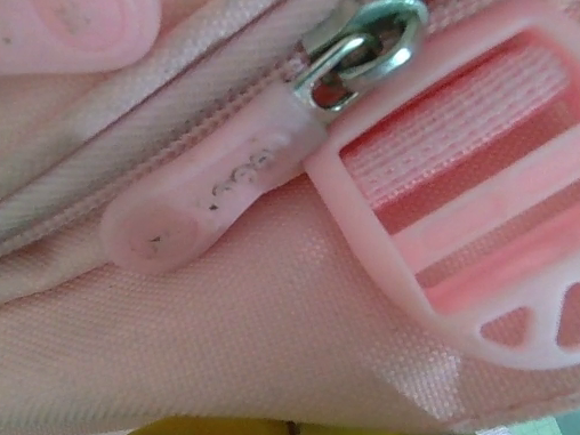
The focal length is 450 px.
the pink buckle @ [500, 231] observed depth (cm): 6.6
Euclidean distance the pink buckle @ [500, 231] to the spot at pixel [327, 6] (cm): 4.3
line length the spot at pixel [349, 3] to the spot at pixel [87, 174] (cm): 5.2
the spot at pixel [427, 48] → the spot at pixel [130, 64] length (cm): 4.7
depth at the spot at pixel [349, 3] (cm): 6.7
